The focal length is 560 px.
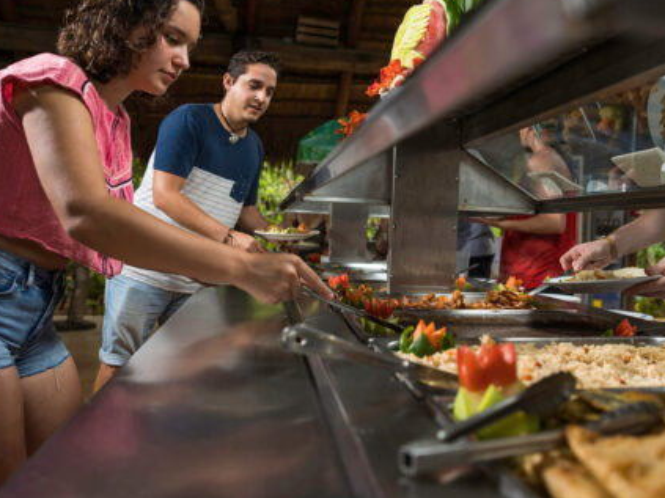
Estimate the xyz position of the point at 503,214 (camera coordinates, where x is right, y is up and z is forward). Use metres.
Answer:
(0.76, 0.15, 2.41)

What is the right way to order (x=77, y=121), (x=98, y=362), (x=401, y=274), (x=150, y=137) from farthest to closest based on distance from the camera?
(x=150, y=137), (x=98, y=362), (x=401, y=274), (x=77, y=121)

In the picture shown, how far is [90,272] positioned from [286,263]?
22.1 feet

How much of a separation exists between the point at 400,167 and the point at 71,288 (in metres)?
6.28

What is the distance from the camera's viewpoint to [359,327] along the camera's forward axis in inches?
56.6

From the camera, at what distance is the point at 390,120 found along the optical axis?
37.7 inches

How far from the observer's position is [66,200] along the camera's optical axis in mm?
1177

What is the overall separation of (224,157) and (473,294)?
1.59 meters

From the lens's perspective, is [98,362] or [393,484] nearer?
[393,484]

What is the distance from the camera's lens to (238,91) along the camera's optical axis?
3.06 m

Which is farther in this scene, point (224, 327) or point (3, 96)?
point (224, 327)

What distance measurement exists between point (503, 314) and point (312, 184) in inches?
34.9

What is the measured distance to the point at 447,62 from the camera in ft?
1.97

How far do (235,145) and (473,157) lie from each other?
1450 mm

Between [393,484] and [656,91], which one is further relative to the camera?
[656,91]

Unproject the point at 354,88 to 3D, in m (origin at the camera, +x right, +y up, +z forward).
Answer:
(0.36, 2.52, 8.73)

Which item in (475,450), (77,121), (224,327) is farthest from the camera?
(224,327)

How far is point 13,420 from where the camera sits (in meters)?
1.37

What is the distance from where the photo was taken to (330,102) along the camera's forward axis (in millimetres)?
8843

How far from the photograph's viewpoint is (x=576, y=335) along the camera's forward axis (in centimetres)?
157

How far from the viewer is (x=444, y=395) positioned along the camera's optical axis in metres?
0.86

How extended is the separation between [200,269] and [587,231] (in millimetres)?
3683

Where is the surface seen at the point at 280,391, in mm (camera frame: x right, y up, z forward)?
(-95, -268, 1062)
